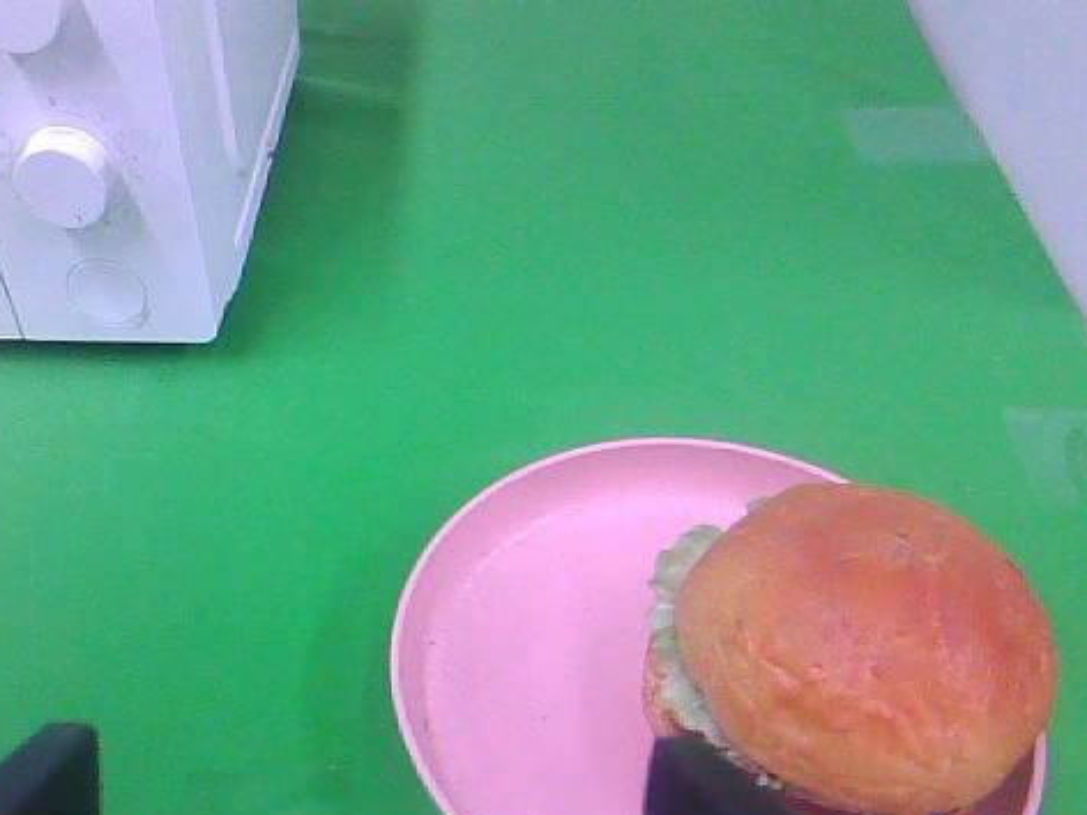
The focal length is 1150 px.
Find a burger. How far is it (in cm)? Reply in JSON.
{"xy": [853, 657], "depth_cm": 30.6}
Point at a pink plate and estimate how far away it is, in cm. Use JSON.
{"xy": [530, 680], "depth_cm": 40.9}
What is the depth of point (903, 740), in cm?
30.1
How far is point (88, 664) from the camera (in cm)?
42.5
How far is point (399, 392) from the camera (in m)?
0.518
